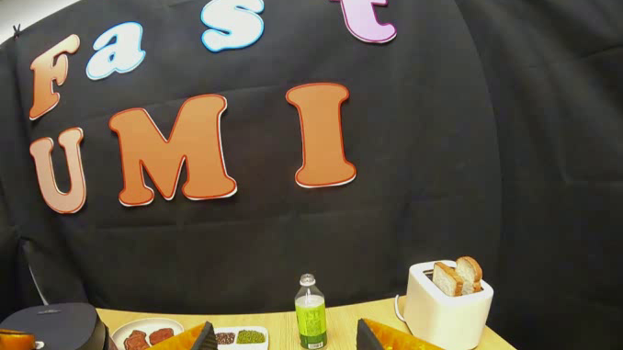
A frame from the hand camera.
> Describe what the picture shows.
A pale wooden table holds a white toaster with bread in it, a bottle with a green label, a plate of brown food, a small divided white tray and a dark rounded object, with large letters on a black cloth behind.
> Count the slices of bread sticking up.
Two slices
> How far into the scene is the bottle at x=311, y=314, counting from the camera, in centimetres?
50.8
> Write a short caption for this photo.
A wooden table with food and a toaster stands in front of a black curtain with colourful letters.
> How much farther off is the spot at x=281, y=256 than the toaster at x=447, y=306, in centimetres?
35.8
